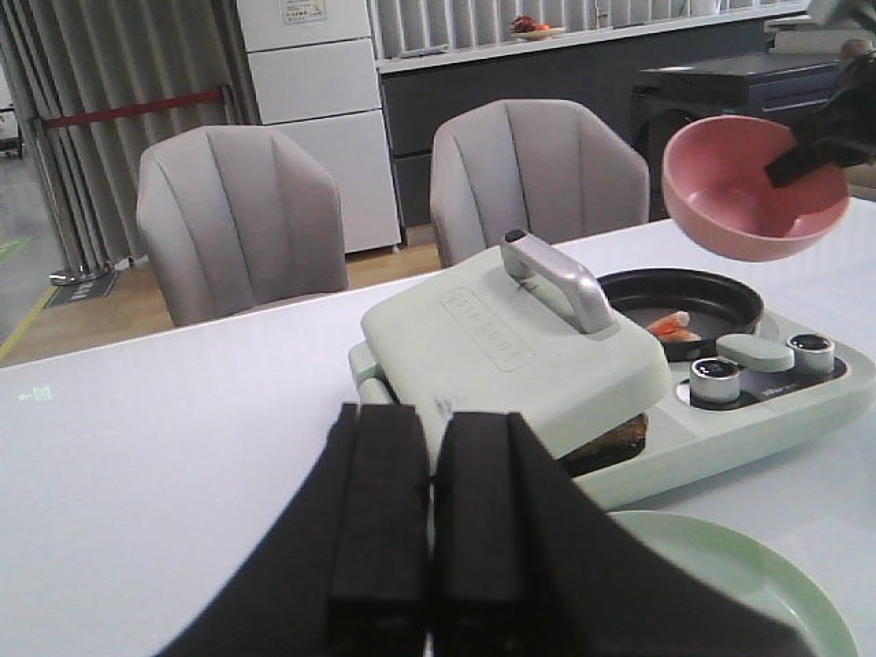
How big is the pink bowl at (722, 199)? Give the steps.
Physical size ≈ 12.6 cm
Opposite edges: (676, 134), (814, 242)
Size in pixels = √((814 - 676)² + (242 - 134)²) = 175 px
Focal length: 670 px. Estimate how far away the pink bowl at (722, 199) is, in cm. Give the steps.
Distance = focal length × physical size / size in pixels = 670 × 12.6 / 175 = 48.2 cm
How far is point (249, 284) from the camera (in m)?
1.786
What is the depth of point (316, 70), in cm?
319.1
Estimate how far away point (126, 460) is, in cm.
61.9
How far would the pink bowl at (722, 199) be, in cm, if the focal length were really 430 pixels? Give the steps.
Distance = focal length × physical size / size in pixels = 430 × 12.6 / 175 = 31.0 cm
